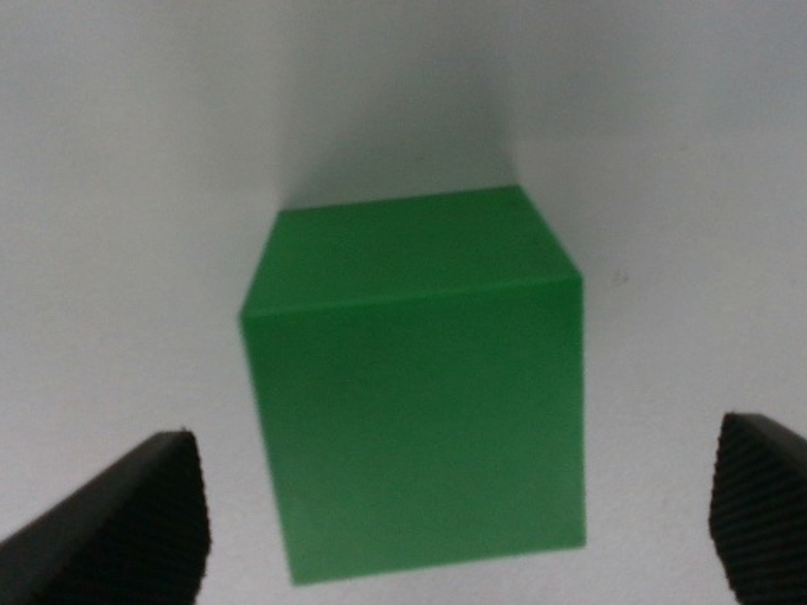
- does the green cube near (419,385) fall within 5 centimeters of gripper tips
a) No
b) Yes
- b
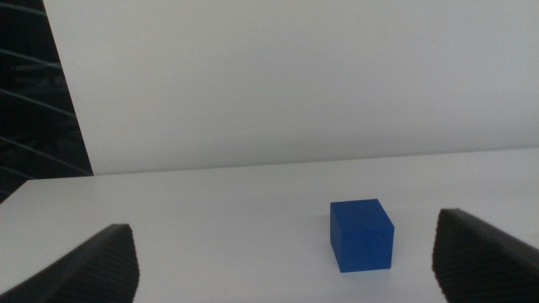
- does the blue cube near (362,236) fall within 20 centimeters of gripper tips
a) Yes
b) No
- b
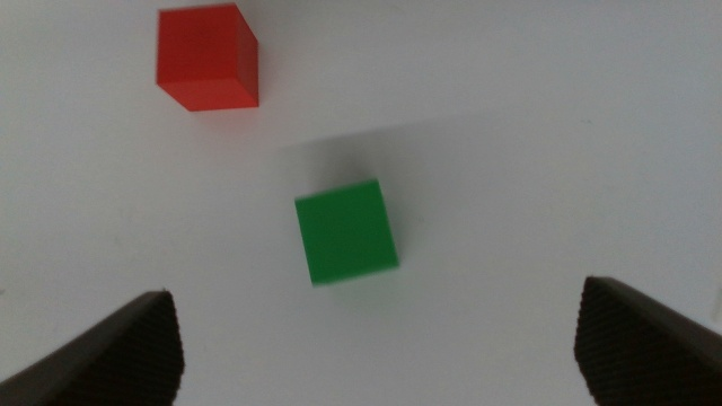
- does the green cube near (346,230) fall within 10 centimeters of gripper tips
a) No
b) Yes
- a
